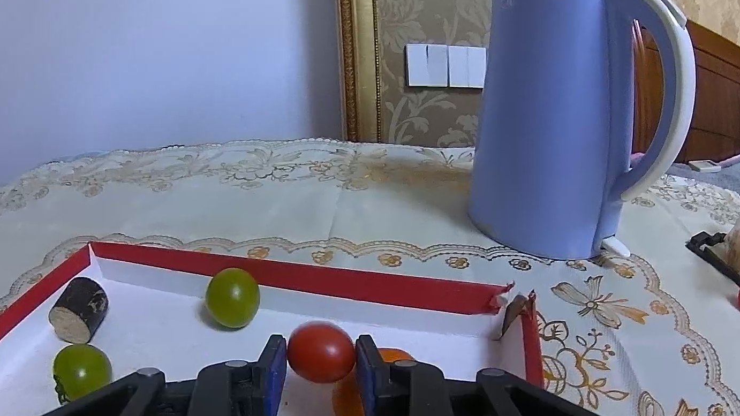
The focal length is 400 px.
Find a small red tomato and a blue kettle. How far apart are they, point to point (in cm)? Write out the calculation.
Small red tomato: at (320, 352), depth ≈ 12.7 cm
Blue kettle: at (552, 181), depth ≈ 26.4 cm
Gap across the image ≈ 19.6 cm
Depth gap = 26.4 - 12.7 = 13.7 cm
Total distance = √(gap across the image² + depth gap²) = √(19.6² + 13.7²) = 23.9 cm
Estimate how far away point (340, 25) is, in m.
0.704
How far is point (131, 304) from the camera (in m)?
0.268
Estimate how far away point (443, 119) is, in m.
0.792
